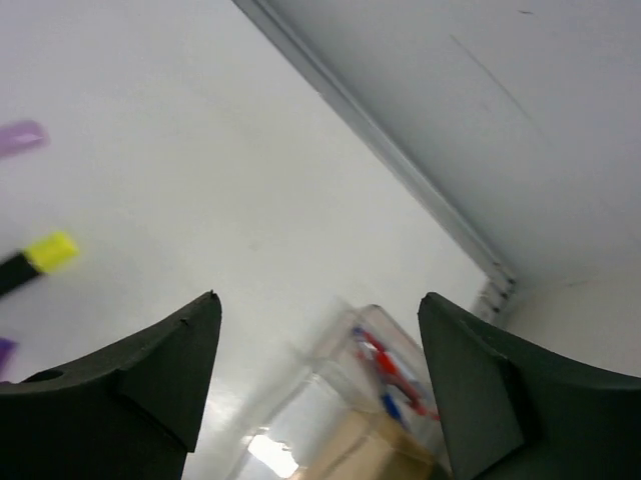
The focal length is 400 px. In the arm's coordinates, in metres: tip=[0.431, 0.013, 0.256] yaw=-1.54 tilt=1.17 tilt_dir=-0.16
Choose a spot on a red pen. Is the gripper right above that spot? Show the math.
Red pen: pixel (385, 365)
Where the gripper would land: (208, 335)
Offset right in the picture ≈ 0.198 m
Offset up in the picture ≈ -0.032 m
Picture right, in the arm's axes = (cos(yaw), sin(yaw)) = (cos(-1.54), sin(-1.54)) = (0.031, -1.000)
Picture up, in the arm's axes = (-sin(yaw), cos(yaw)) = (1.000, 0.031)
Move = offset right × picture right + offset up × picture up = 0.198 × (0.031, -1.000) + (-0.032) × (1.000, 0.031) = (-0.026, -0.199) m
Target = tip + move = (0.431, 0.013) + (-0.026, -0.199) = (0.405, -0.186) m
Distance to move = √((-0.026)² + (-0.199)²) = 0.201 m
Lined up (within 0.02 m)? 0.201 ≥ 0.02, so no
